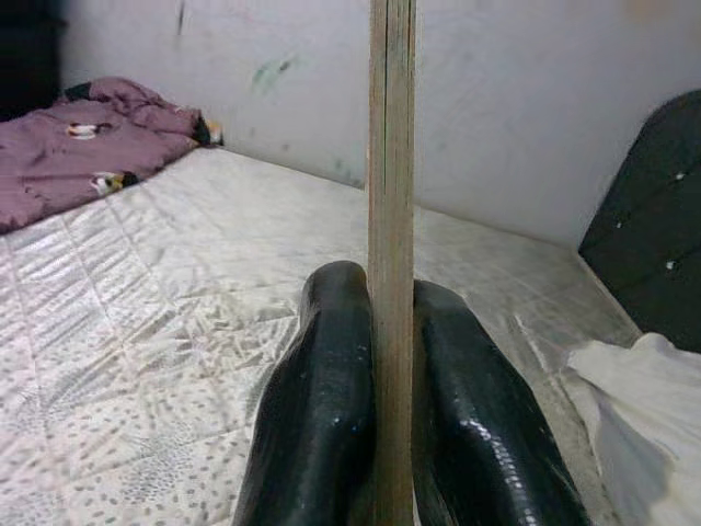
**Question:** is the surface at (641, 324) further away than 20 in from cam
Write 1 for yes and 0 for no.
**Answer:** 1

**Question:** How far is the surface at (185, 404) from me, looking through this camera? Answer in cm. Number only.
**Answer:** 57.5

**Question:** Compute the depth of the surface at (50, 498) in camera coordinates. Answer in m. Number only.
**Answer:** 0.441

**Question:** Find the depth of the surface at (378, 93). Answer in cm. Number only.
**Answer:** 8.5

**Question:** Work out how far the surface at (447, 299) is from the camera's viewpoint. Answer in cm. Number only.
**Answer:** 7.9

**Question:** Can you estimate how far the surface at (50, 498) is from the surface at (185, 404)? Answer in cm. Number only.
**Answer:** 16.4

